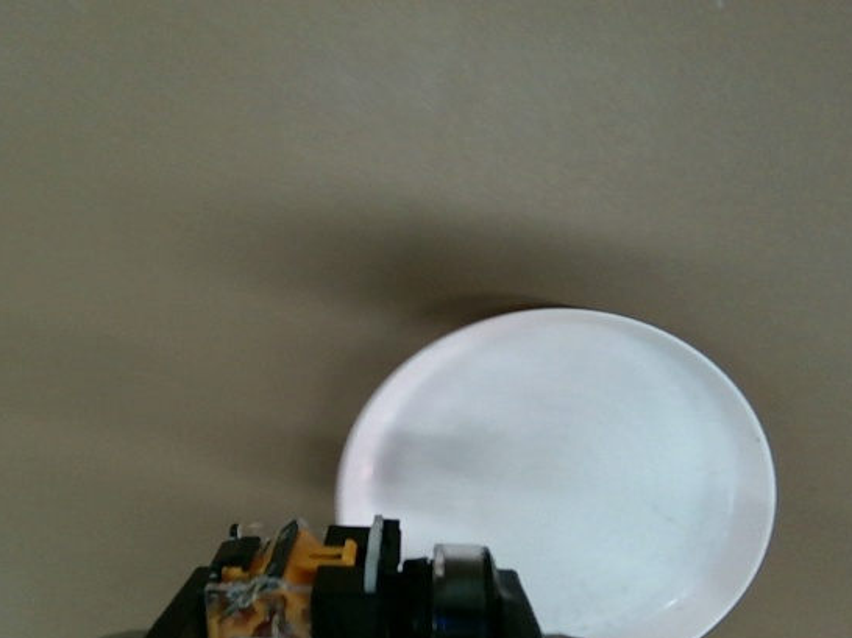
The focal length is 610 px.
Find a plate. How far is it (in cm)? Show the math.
Position in the image: (571, 440)
Edges: (397, 369), (757, 565)
Size in pixels = sqrt((757 - 397)**2 + (565 - 369)**2) = 410 px
True size ~ 17.7 cm
Depth = focal length * true size / size in pixels = 610 * 17.7 / 410 = 26.3 cm
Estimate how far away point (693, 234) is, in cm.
24.0
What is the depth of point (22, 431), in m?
0.306
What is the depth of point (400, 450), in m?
0.281
